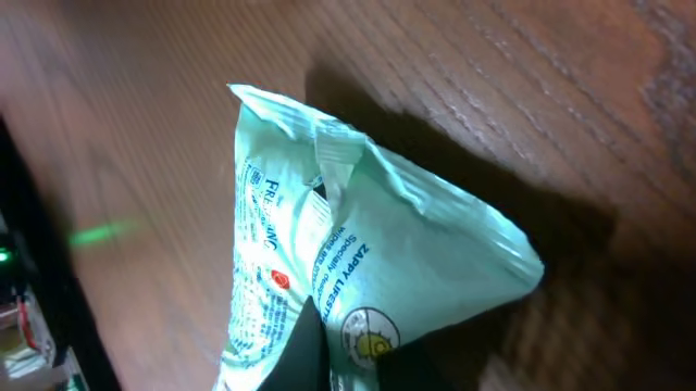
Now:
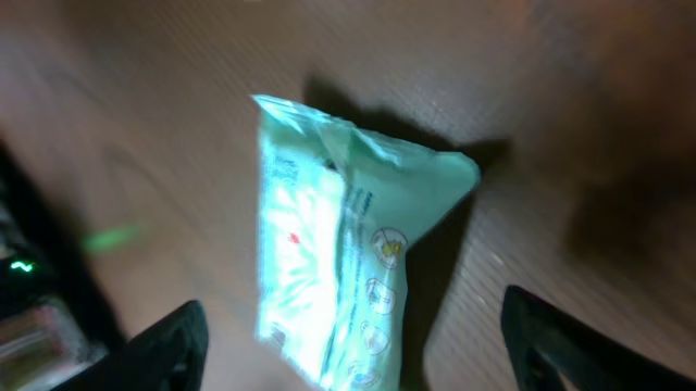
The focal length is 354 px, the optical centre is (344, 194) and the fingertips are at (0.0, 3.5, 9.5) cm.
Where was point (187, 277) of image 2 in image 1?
[162, 295]
